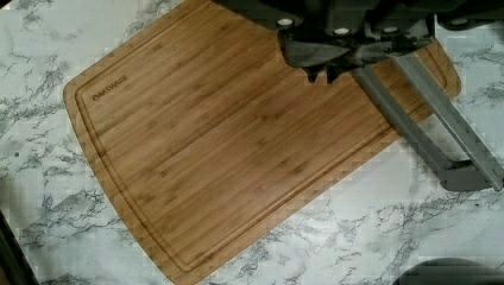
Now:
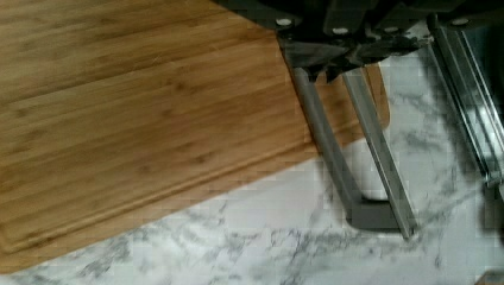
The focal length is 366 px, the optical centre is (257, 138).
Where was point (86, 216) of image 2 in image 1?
[229, 235]
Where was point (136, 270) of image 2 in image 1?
[276, 264]
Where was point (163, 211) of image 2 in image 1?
[282, 217]
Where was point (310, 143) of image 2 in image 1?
[389, 128]
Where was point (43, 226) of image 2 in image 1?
[203, 248]
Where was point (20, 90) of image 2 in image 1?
[159, 158]
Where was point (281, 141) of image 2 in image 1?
[360, 134]
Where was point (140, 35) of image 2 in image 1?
[224, 87]
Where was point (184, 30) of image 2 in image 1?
[254, 70]
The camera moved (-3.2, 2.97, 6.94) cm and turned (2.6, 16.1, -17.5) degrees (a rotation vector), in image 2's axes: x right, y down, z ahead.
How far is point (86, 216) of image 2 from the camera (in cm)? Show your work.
Same point in image 1: (229, 235)
Lens distortion: small
Corrected for the turn = (229, 235) rotated by (-2.6, -16.1, 17.5) degrees = (87, 230)
Shift in y = 230 − 216 = 14 px
Pixels from centre = 230 − 138 = 92 px
Depth = (focal length × move down − pixels from centre × move ahead) ÷ shift = (366 × 2.97 − 92 × 6.94) ÷ 14 = (1087.02 − 638.48) ÷ 14 = 448.54 ÷ 14 = 32.0 cm
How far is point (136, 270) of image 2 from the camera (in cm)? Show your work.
Same point in image 1: (276, 264)
Lens distortion: small
Corrected for the turn = (276, 264) rotated by (-2.6, -16.1, 17.5) degrees = (128, 272)
Shift in x = 128 − 136 = -8 px, too small to triangulate
Depth ≈ 33.0 cm
